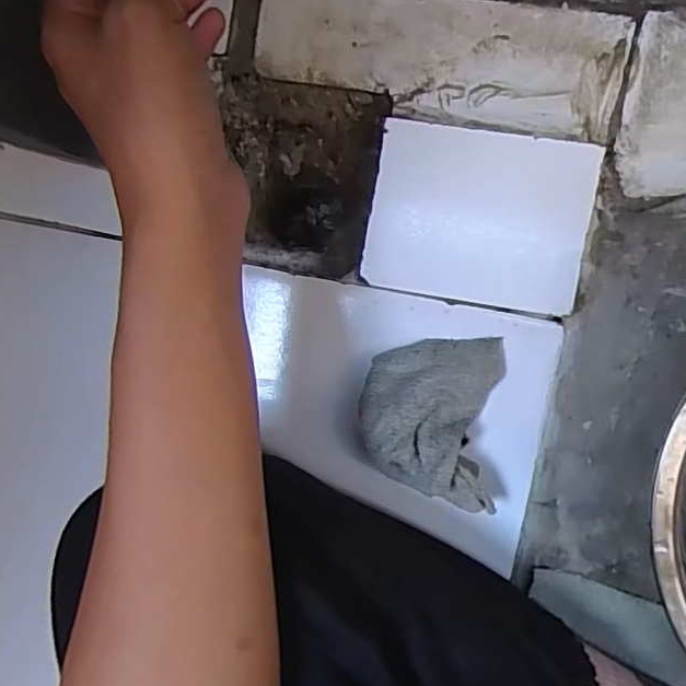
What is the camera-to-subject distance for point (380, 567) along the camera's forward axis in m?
0.282

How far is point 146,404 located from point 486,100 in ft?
0.847

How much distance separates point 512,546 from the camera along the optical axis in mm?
354

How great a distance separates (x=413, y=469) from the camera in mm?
330

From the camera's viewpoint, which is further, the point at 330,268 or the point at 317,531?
the point at 330,268

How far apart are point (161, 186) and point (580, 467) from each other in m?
0.265

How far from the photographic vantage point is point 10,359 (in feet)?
1.606

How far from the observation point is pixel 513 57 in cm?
34.7

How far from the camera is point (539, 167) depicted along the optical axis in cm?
33.3

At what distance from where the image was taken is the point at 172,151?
0.209m

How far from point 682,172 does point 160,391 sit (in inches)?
11.75

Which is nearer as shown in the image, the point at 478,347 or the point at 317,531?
the point at 317,531

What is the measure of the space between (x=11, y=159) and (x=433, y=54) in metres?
0.301

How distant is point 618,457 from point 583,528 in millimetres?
45

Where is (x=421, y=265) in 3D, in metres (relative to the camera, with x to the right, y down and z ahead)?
(0.044, -0.044, 0.347)

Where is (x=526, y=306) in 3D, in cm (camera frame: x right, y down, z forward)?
(10.1, -2.0, 34.1)

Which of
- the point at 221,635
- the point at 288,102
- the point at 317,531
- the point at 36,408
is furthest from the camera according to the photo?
the point at 36,408

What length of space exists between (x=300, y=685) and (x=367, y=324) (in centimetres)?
18.4

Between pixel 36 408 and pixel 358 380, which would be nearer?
pixel 358 380

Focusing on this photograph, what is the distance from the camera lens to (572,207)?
1.082 feet

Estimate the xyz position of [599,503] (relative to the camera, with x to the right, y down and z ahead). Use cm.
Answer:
(14.3, 9.0, 34.6)

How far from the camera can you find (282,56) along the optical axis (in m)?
0.368

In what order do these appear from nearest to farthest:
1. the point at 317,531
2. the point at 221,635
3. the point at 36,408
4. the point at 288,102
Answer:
the point at 221,635 < the point at 317,531 < the point at 288,102 < the point at 36,408
